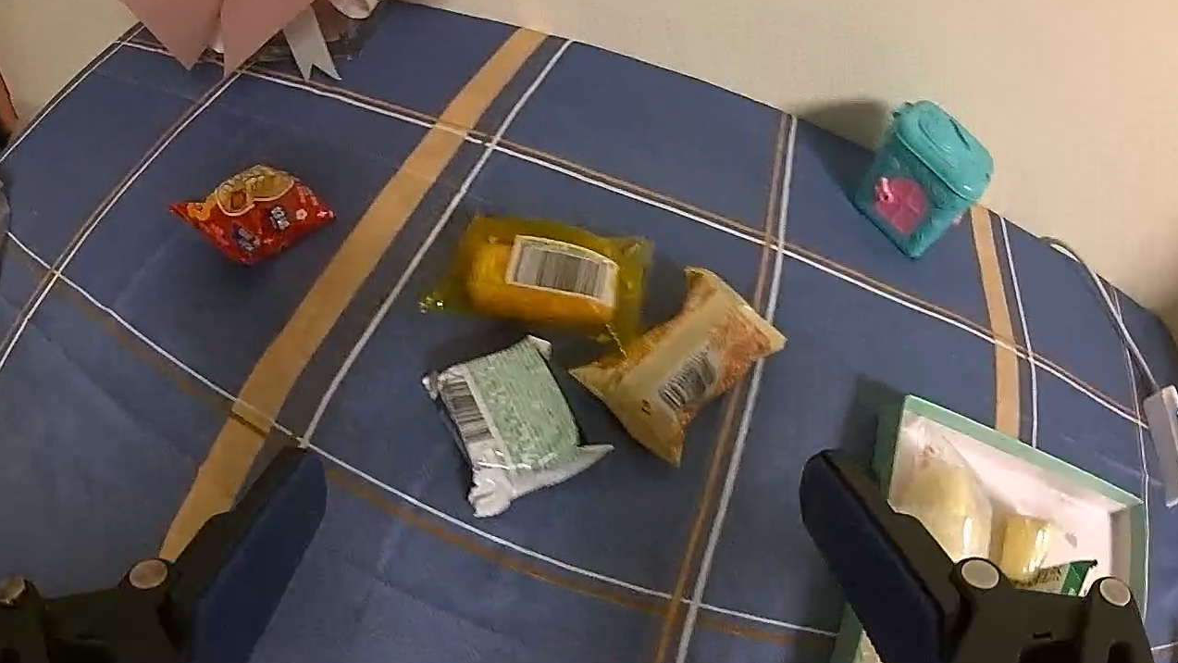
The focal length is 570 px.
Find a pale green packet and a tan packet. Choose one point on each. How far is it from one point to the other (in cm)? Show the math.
Pale green packet: at (511, 419), depth ~ 24.4 cm
Tan packet: at (682, 364), depth ~ 25.6 cm
Offset across the image ~ 8.1 cm
Depth offset = 25.6 - 24.4 = 1.2 cm
Total distance = sqrt(offset across the image**2 + depth offset**2) = sqrt(8.1**2 + 1.2**2) = 8.2 cm
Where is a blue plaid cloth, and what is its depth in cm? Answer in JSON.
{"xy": [525, 656], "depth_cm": 21.0}
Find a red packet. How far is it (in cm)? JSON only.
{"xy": [252, 213], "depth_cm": 27.4}
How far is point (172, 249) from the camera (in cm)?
29.6
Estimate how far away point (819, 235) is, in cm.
36.3
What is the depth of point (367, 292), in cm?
29.9
